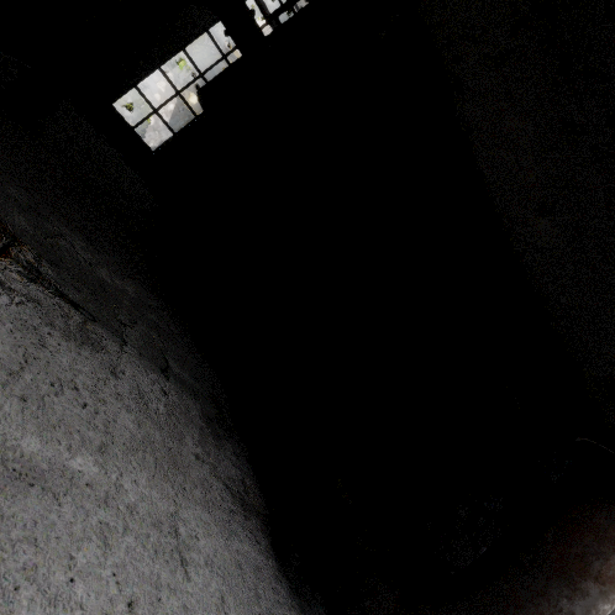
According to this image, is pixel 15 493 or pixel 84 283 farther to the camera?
pixel 84 283

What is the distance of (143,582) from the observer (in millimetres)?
2006

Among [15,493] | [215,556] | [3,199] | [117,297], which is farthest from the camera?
[117,297]

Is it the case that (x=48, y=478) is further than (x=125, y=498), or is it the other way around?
(x=125, y=498)

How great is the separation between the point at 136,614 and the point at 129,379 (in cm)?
187

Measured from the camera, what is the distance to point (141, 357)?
154 inches

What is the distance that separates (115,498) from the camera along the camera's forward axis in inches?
89.3

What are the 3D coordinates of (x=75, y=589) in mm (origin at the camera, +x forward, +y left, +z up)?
(1704, 946, -1162)

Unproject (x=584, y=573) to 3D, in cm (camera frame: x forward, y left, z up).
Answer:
(201, -147, -141)

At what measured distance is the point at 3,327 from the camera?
2558 mm

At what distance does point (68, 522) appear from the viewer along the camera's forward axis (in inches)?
75.2

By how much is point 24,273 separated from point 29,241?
2.20ft

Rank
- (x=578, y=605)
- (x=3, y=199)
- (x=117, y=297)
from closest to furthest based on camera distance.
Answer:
(x=578, y=605) < (x=3, y=199) < (x=117, y=297)

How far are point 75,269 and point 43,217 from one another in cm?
85

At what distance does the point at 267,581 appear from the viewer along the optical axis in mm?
2887

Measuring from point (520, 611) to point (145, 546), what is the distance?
6.65 ft

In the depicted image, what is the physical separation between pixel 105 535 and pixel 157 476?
2.31 ft

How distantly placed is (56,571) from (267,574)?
1700 millimetres

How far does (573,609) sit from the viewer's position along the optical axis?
1983 millimetres

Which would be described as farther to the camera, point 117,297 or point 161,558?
point 117,297

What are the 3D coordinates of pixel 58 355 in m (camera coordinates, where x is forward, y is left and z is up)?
(2.83, 1.69, -0.33)

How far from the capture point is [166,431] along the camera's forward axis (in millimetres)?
3268

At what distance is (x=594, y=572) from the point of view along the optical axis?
6.57 ft
